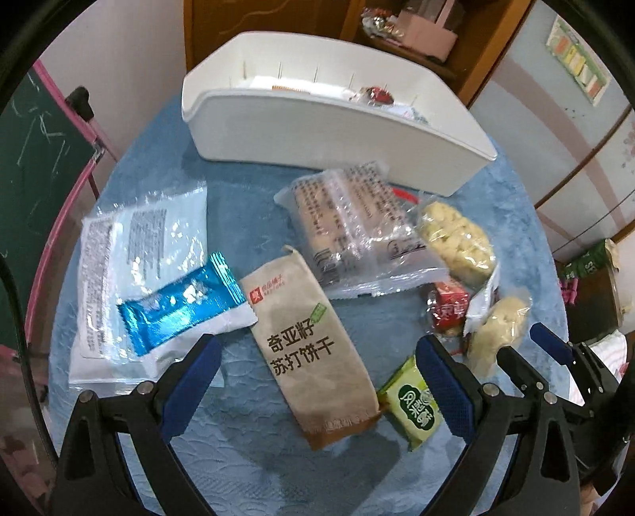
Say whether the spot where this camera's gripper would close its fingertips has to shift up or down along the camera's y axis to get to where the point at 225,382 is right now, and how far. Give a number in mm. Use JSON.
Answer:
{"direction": "down", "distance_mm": 46}

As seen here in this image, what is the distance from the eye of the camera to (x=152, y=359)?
123mm

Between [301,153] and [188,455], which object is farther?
[301,153]

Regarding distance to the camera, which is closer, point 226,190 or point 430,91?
point 226,190

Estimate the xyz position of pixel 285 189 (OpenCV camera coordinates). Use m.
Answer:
(-0.027, -0.070, 0.209)

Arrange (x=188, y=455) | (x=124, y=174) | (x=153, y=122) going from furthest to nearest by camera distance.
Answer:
(x=153, y=122) → (x=124, y=174) → (x=188, y=455)

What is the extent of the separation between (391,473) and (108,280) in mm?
253

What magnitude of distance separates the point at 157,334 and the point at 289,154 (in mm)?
191

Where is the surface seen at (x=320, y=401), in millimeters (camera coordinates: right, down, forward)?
(3, 86, 142)

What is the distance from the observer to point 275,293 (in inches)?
6.22

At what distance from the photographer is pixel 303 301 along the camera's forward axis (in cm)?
15.0

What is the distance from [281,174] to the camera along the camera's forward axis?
0.234m

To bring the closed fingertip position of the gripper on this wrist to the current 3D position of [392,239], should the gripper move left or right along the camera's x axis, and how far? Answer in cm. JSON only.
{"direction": "right", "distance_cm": 5.3}

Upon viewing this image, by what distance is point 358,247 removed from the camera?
0.161m

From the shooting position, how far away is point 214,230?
0.648 feet

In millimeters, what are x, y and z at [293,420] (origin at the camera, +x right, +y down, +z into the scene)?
(-16, 109, 151)

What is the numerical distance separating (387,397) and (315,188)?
163 mm

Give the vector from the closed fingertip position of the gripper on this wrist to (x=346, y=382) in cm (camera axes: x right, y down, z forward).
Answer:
(1.9, 3.5, 0.7)

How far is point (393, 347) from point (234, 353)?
0.387 feet

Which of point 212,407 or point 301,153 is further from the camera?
point 301,153

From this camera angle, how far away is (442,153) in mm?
196

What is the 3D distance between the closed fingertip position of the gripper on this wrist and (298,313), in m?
0.024

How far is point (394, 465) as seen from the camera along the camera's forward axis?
143 millimetres

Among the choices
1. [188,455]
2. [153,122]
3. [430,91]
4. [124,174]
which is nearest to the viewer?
[188,455]

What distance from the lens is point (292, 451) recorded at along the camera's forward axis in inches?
5.54

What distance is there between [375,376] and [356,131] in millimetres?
198

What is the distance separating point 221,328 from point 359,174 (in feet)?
0.504
